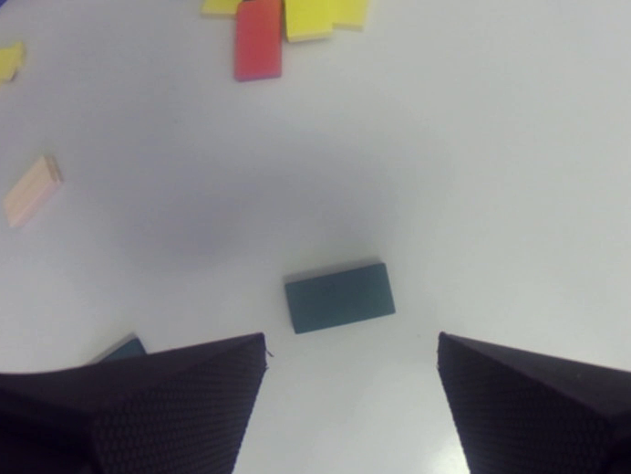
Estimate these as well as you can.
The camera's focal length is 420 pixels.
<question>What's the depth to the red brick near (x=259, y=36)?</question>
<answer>Approximately 0.180 m.</answer>
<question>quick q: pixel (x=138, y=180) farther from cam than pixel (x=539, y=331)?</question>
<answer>Yes.</answer>
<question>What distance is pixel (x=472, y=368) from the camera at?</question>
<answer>Approximately 0.092 m.</answer>
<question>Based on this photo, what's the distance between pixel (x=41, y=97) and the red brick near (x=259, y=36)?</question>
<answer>Approximately 0.142 m.</answer>
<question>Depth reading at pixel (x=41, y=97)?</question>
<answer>Approximately 0.202 m.</answer>
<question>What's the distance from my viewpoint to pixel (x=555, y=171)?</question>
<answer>Approximately 0.169 m.</answer>
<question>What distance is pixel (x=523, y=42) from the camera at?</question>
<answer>Approximately 0.176 m.</answer>
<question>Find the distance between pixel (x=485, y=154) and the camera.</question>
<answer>Approximately 0.173 m.</answer>
